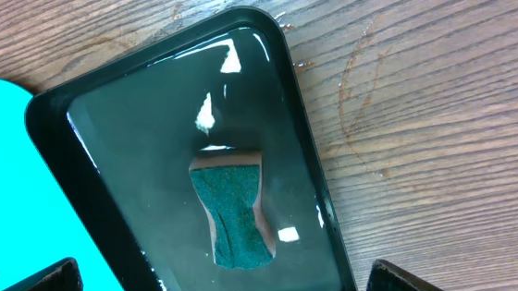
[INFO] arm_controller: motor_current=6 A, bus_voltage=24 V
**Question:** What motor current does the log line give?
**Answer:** The log line gives a motor current of 6 A.

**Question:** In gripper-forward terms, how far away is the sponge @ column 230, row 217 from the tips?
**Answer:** 12.4 cm

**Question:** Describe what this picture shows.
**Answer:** A sponge with a dark green side sits in a shiny black tray on a wooden surface, with a bright turquoise object at the left and dark gripper tips at the bottom edge.

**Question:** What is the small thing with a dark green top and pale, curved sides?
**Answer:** It is a sponge with a green scouring side.

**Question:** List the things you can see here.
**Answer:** There is a black tray, a green-topped sponge, a wooden surface, a bright turquoise object and the dark tips of a gripper.

